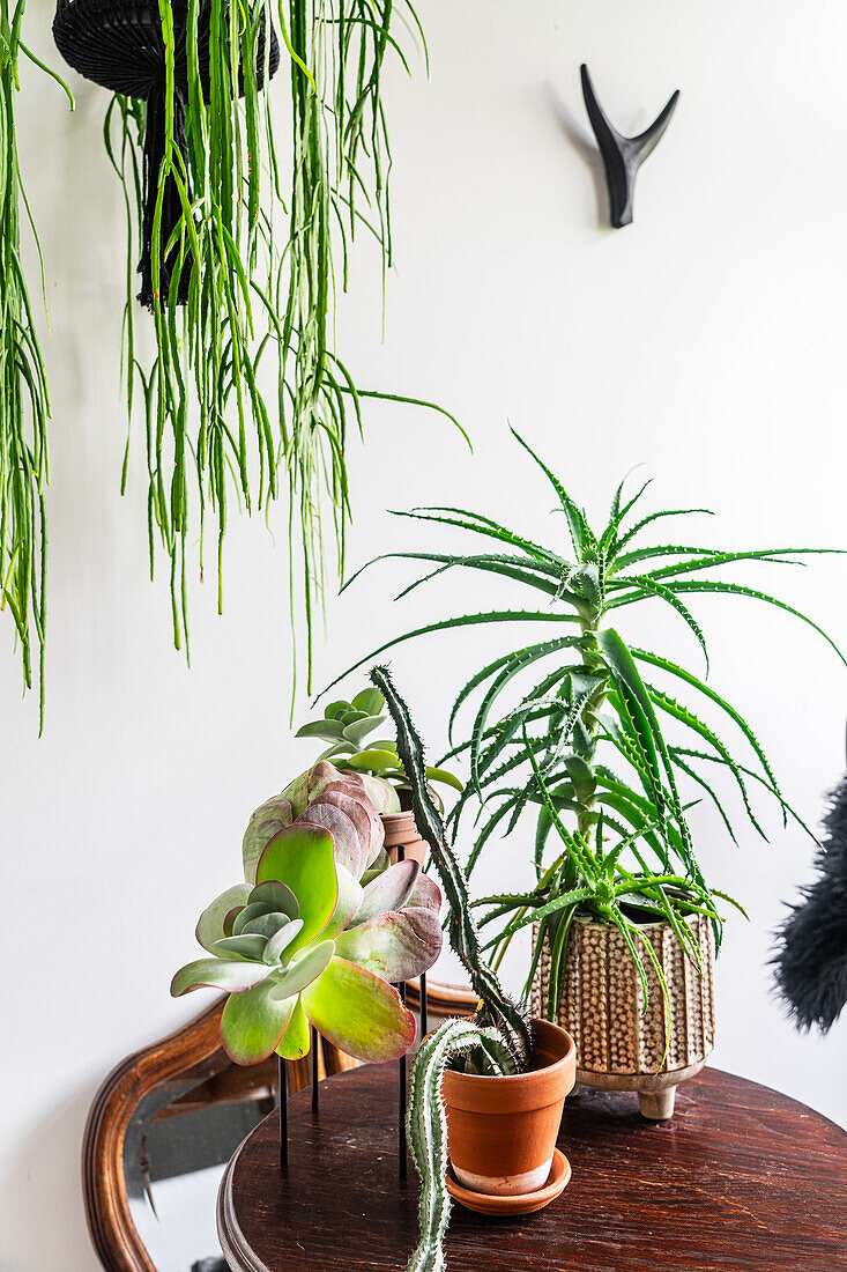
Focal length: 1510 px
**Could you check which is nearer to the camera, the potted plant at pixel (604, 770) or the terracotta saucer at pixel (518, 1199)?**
terracotta saucer

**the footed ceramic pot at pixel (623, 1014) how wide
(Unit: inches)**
5.8

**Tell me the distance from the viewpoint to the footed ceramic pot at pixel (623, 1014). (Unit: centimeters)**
142.2

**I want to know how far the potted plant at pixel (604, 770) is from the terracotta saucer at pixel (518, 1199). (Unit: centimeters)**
42.3

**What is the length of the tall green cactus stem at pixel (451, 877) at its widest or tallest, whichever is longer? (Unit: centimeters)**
34.5

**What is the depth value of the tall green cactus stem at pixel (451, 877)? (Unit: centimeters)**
120.7

